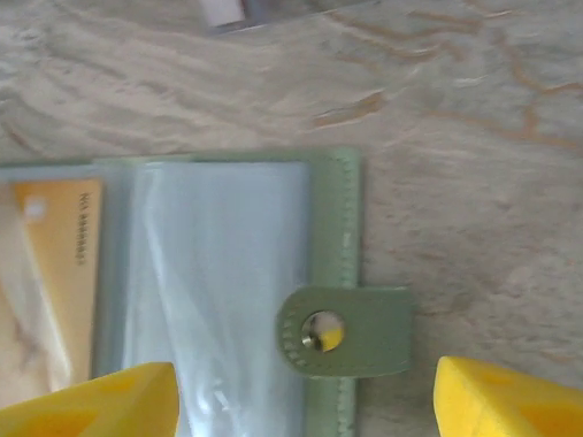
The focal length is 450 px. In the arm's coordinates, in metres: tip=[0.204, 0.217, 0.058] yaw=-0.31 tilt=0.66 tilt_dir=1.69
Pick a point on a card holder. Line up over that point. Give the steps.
Card holder: at (335, 366)
Going straight down, the gripper lands at: (332, 364)
Error right in the picture ~ 0.000 m
Error up in the picture ~ -0.001 m
Picture right, in the arm's axes = (cos(yaw), sin(yaw)) = (cos(-0.31), sin(-0.31)) = (0.952, -0.305)
Picture up, in the arm's axes = (-sin(yaw), cos(yaw)) = (0.305, 0.952)
Move = error right * picture right + error up * picture up = 0.000 * (0.952, -0.305) + (-0.001) * (0.305, 0.952) = (0.000, -0.001) m
Target = tip + move = (0.204, 0.217) + (0.000, -0.001) = (0.204, 0.216) m
Length of the move = sqrt(0.000**2 + (-0.001)**2) = 0.001 m
Lined up before moving (within 0.02 m)? 0.001 < 0.02, so yes
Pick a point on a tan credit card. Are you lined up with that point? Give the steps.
Tan credit card: at (43, 223)
Going straight down, the gripper lands at: (332, 364)
Error right in the picture ~ -0.108 m
Error up in the picture ~ 0.042 m
Picture right, in the arm's axes = (cos(yaw), sin(yaw)) = (cos(-0.31), sin(-0.31)) = (0.952, -0.305)
Picture up, in the arm's axes = (-sin(yaw), cos(yaw)) = (0.305, 0.952)
Move = error right * picture right + error up * picture up = -0.108 * (0.952, -0.305) + 0.042 * (0.305, 0.952) = (-0.090, 0.073) m
Target = tip + move = (0.204, 0.217) + (-0.090, 0.073) = (0.114, 0.290) m
Length of the move = sqrt((-0.090)**2 + 0.073**2) = 0.116 m
Lined up (within 0.02 m)? 0.116 >= 0.02, so no
